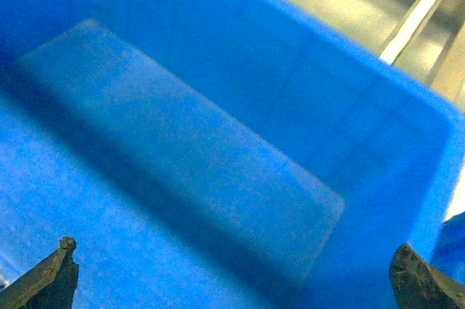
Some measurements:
how far sideways is the blue crate @ <111, 92> from the tool tip
a. 11.7 cm to the right
b. 11.7 cm to the left
b
Along the approach vector, what's the offset from the TCP to the blue crate @ <111, 92>?
a. 76.2 cm
b. 353.2 cm
c. 164.0 cm
d. 35.4 cm
d
